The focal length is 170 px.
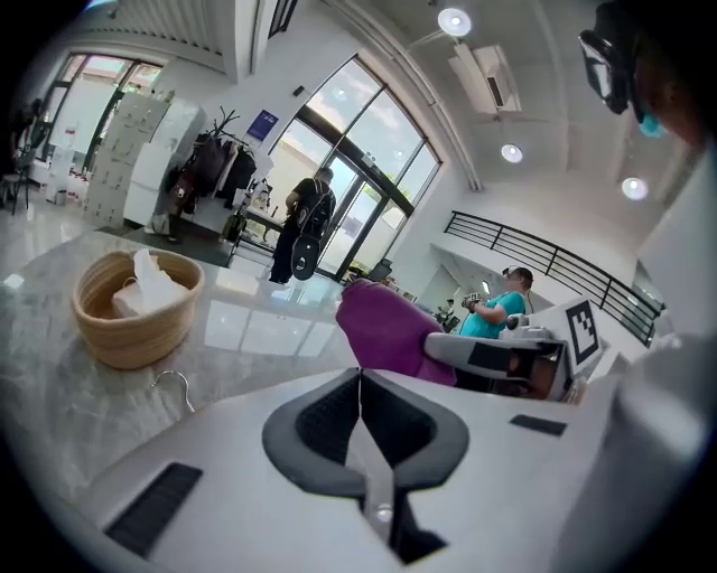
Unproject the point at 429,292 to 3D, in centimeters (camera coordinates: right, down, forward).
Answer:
(242.1, 16.0, 536.2)

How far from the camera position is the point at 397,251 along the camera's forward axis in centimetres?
426.9

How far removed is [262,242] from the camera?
2091 millimetres

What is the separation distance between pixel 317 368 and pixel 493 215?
229.31 inches

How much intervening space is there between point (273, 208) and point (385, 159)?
8.887 feet

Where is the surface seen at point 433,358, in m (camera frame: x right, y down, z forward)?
(0.069, 0.064, 0.139)

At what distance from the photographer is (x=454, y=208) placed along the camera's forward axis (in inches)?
184.25

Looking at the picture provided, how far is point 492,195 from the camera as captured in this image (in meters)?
3.986

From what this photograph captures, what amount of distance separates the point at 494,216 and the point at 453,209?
1.284 meters

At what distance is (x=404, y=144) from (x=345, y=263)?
10.935ft

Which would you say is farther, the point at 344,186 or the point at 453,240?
the point at 453,240

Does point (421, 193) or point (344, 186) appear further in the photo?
point (421, 193)

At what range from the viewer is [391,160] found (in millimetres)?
3375

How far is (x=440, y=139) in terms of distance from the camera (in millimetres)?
3320

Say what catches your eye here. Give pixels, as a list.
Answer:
- basket (134, 326)
- little metal hook (185, 382)

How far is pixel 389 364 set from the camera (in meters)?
0.149

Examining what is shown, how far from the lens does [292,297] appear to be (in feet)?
1.882

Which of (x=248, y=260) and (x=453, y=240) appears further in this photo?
(x=453, y=240)
